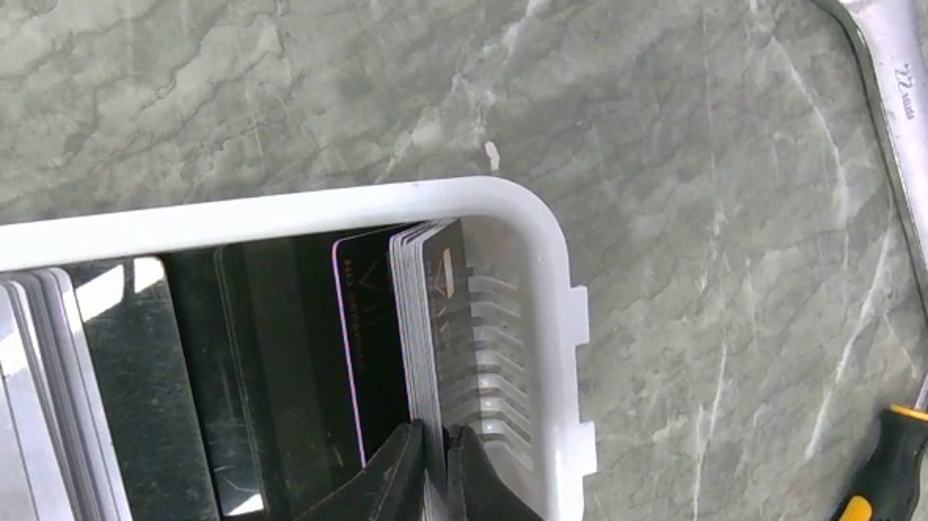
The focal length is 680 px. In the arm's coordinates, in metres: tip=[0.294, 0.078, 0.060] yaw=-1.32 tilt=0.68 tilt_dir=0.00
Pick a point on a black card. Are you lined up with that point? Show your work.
Black card: at (371, 341)
Going straight down, the gripper lands at: (415, 399)
Gap right in the picture ~ -0.011 m
Gap up in the picture ~ 0.015 m
Picture right, in the arm's axes = (cos(yaw), sin(yaw)) = (cos(-1.32), sin(-1.32)) = (0.248, -0.969)
Picture up, in the arm's axes = (-sin(yaw), cos(yaw)) = (0.969, 0.248)
Move = gap right * picture right + gap up * picture up = -0.011 * (0.248, -0.969) + 0.015 * (0.969, 0.248) = (0.012, 0.014) m
Goal = tip + move = (0.294, 0.078) + (0.012, 0.014) = (0.306, 0.092) m
Distance to move = sqrt(0.012**2 + 0.014**2) = 0.018 m
Lined up (within 0.02 m)? 0.018 < 0.02, so yes
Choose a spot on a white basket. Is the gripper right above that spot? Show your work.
White basket: at (536, 231)
Going straight down, the gripper lands at: (415, 399)
Gap right in the picture ~ 0.028 m
Gap up in the picture ~ 0.043 m
Picture right, in the arm's axes = (cos(yaw), sin(yaw)) = (cos(-1.32), sin(-1.32)) = (0.248, -0.969)
Picture up, in the arm's axes = (-sin(yaw), cos(yaw)) = (0.969, 0.248)
Move = gap right * picture right + gap up * picture up = 0.028 * (0.248, -0.969) + 0.043 * (0.969, 0.248) = (0.049, -0.016) m
Goal = tip + move = (0.294, 0.078) + (0.049, -0.016) = (0.343, 0.062) m
Distance to move = sqrt(0.049**2 + (-0.016)**2) = 0.052 m
Lined up (within 0.02 m)? 0.052 >= 0.02, so no
